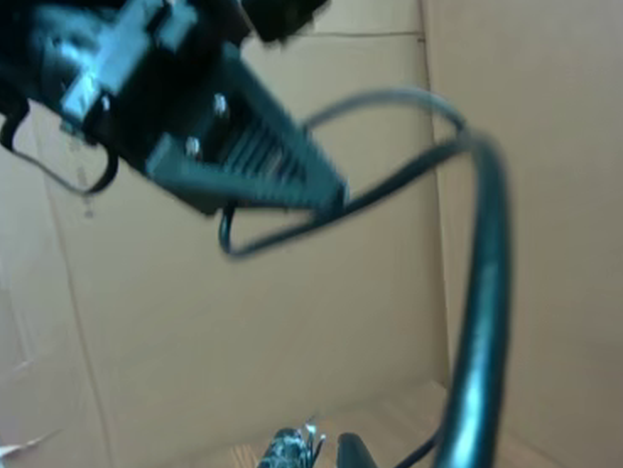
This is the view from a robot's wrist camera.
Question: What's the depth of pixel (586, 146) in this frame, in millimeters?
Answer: 613mm

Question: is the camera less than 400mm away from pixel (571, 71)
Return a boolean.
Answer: false

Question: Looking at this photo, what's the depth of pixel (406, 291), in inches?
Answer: 41.6in

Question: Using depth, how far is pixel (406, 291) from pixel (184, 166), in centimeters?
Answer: 86.7cm

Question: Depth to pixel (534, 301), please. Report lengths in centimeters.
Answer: 74.5cm

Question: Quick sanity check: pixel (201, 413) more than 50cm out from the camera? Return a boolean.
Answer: true

